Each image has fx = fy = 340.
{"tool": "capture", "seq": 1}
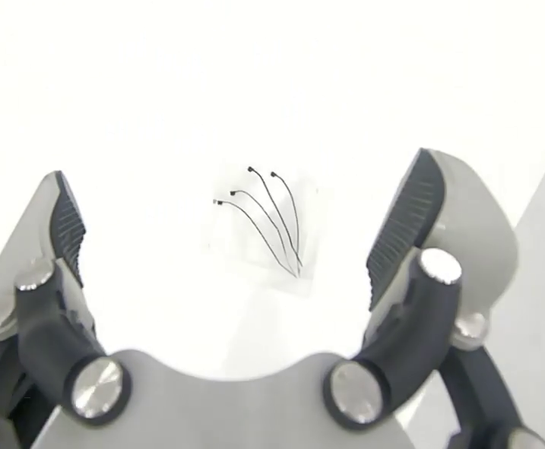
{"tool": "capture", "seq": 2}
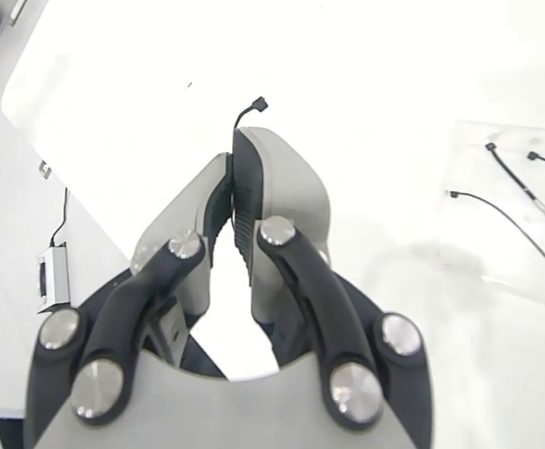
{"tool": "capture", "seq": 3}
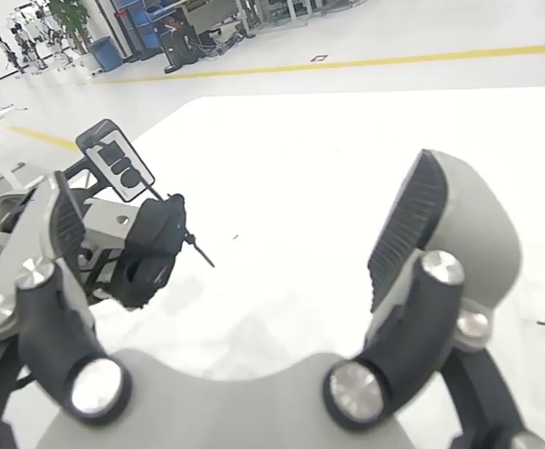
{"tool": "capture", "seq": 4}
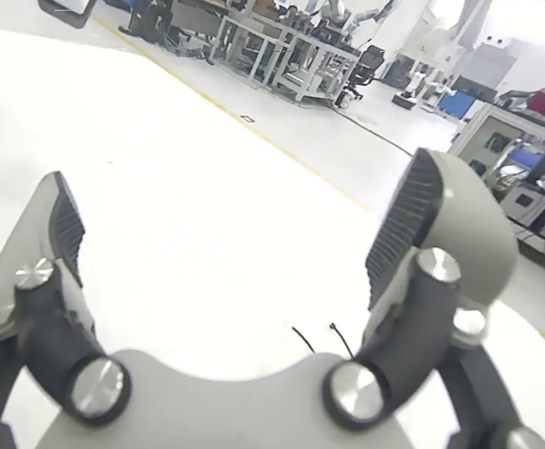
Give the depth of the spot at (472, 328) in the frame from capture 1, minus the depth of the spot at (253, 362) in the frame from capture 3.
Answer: -23.0 cm
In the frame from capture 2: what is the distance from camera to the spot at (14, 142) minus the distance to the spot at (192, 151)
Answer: approx. 150.4 cm
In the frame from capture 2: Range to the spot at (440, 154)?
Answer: approx. 25.4 cm
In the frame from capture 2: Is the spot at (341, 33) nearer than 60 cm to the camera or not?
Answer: yes
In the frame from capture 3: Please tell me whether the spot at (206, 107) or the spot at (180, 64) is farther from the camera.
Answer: the spot at (180, 64)
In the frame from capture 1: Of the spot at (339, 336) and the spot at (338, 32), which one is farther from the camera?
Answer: the spot at (339, 336)
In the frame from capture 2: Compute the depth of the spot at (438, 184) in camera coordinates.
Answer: approx. 25.4 cm
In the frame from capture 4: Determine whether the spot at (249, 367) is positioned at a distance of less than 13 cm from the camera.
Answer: no
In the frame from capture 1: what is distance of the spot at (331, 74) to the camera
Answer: approx. 29.3 cm
